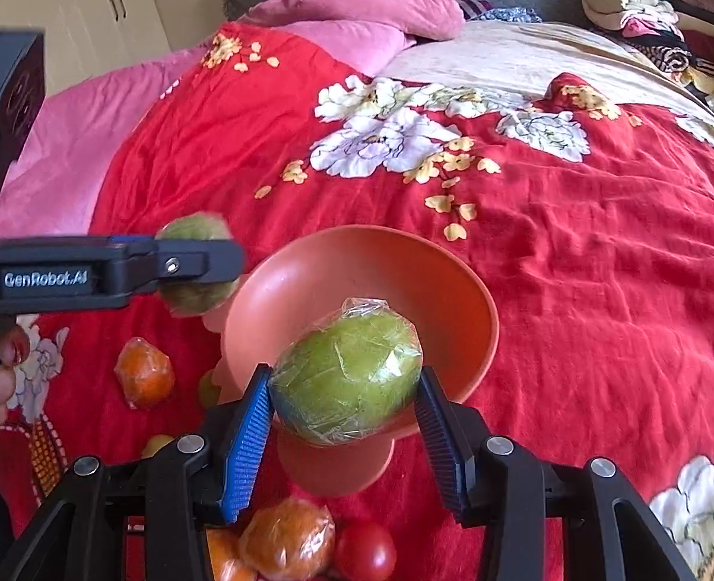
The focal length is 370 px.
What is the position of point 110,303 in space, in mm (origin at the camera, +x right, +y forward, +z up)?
(-72, 89, -4)

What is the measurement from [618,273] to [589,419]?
0.106 metres

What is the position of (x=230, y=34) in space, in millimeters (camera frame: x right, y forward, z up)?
(-181, 412, 373)

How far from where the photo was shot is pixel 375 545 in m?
0.118

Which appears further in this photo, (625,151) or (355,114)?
(355,114)

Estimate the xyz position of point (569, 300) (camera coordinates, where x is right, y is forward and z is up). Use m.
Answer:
(0.123, 0.184, -0.006)

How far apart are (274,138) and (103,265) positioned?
376 mm

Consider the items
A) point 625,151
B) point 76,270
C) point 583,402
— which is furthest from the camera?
point 625,151

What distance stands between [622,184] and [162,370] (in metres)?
0.361

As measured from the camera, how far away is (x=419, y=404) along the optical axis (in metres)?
0.105

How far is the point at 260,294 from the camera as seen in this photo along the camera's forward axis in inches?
8.64

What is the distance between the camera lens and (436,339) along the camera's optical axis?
187 millimetres

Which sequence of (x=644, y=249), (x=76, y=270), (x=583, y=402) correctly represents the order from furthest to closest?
(x=644, y=249) > (x=583, y=402) > (x=76, y=270)

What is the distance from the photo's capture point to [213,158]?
14.88 inches

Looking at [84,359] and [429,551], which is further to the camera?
[84,359]

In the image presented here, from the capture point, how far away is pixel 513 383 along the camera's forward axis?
15.8cm

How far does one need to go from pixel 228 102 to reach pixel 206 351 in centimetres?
31.3

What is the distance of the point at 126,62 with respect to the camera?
70.28 inches

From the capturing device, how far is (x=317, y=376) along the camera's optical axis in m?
0.100

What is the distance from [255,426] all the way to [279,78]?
1.491 feet

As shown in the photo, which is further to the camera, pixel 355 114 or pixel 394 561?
pixel 355 114

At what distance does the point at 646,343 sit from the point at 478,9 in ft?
5.602

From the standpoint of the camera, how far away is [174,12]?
1838 millimetres
